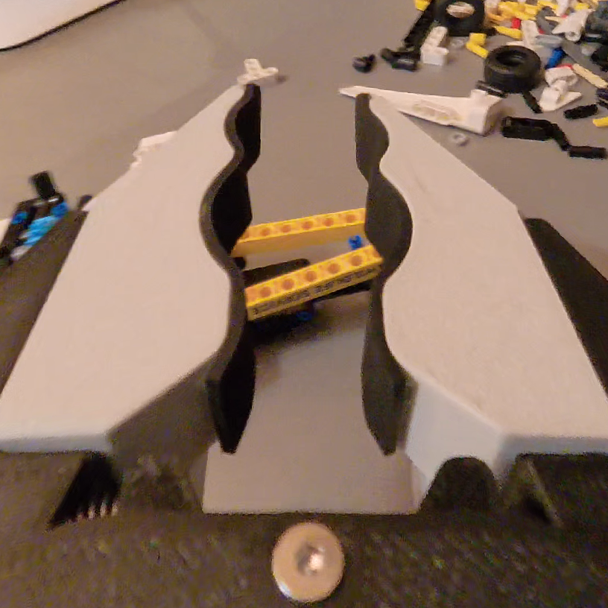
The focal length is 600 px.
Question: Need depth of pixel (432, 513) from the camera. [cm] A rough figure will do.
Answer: 6 centimeters

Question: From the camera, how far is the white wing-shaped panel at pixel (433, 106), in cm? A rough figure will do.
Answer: 29 centimeters

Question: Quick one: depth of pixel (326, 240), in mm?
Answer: 216 millimeters

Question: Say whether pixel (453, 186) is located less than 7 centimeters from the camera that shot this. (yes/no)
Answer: no

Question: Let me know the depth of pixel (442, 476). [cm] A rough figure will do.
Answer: 7 centimeters

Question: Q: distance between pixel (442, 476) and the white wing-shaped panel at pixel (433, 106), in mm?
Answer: 264 millimeters

